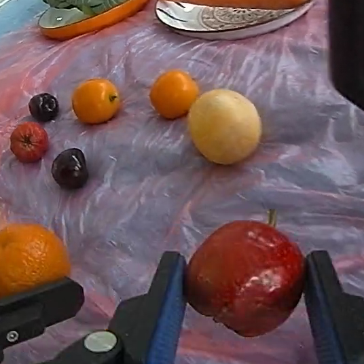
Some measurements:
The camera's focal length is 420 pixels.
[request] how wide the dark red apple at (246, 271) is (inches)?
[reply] 1.3 inches wide.
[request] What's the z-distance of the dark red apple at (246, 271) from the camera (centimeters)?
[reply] Maybe 10.4 centimeters.
